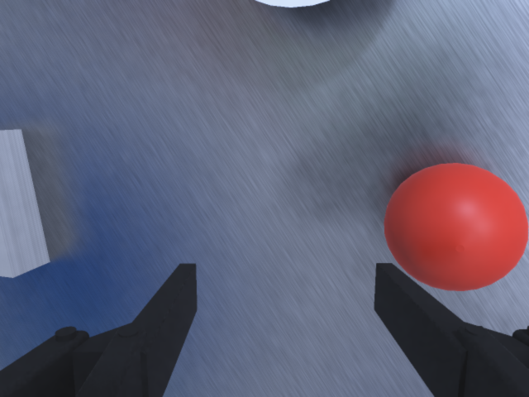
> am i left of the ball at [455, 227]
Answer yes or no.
Yes.
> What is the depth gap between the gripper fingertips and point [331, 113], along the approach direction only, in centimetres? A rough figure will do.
6
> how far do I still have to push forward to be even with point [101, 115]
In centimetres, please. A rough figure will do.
12
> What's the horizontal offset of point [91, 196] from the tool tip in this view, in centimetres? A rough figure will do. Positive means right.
-14
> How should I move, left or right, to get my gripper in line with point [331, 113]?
right
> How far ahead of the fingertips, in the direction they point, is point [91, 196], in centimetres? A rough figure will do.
13
